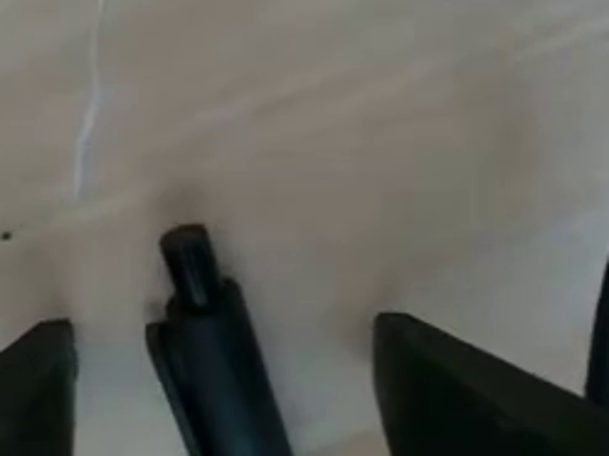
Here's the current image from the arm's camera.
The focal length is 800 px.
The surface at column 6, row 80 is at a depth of 9 centimetres.
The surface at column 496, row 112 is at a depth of 10 centimetres.
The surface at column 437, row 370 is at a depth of 9 centimetres.
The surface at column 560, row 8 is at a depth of 10 centimetres.
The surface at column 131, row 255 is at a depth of 10 centimetres.
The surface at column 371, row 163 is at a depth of 10 centimetres.
